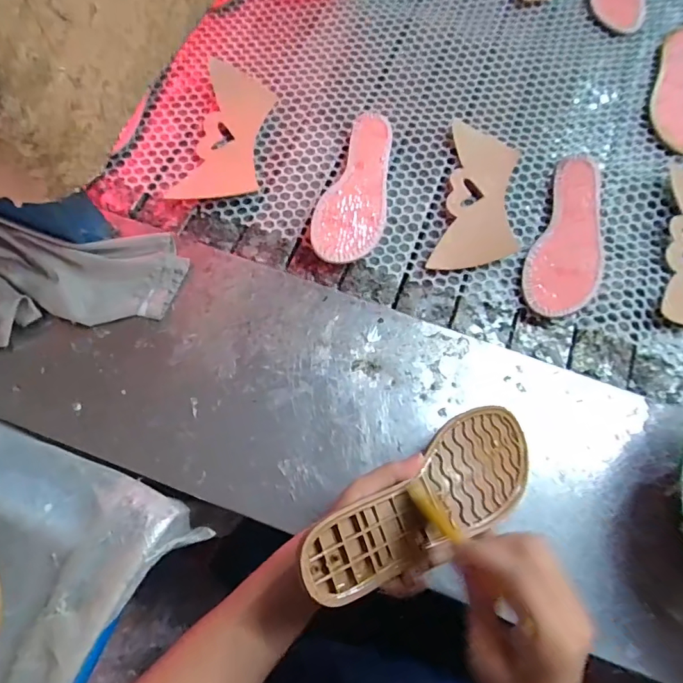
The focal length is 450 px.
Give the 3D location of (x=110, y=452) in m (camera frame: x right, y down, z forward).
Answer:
(-0.209, 0.100, 0.411)

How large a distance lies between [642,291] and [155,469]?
54.8cm

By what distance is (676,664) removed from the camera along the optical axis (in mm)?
371

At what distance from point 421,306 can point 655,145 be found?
413 millimetres

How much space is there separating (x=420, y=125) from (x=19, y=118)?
45.4cm

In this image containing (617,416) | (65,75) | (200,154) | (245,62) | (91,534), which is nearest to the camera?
(65,75)

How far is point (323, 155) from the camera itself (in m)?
0.58

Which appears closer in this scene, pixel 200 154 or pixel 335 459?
pixel 335 459

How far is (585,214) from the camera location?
1.804 feet

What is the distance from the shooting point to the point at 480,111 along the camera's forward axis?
2.054 ft

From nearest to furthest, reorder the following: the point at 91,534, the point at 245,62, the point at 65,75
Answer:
the point at 65,75 < the point at 91,534 < the point at 245,62

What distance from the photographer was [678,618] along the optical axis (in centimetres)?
40.2

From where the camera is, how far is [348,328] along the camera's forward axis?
18.32 inches

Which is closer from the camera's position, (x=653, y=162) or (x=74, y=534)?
(x=74, y=534)

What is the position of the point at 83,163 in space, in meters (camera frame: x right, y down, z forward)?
(-0.219, -0.151, 0.385)

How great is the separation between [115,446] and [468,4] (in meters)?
0.78

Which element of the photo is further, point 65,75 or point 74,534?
point 74,534

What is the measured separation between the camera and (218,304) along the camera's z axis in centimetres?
46.7

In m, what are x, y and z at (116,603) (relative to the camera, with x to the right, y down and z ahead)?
(-0.175, 0.203, 0.352)

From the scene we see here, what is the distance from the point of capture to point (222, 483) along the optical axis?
1.330 ft

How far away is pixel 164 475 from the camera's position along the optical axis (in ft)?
1.33

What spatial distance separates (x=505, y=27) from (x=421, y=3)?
0.13 meters

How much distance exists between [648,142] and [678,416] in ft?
1.27
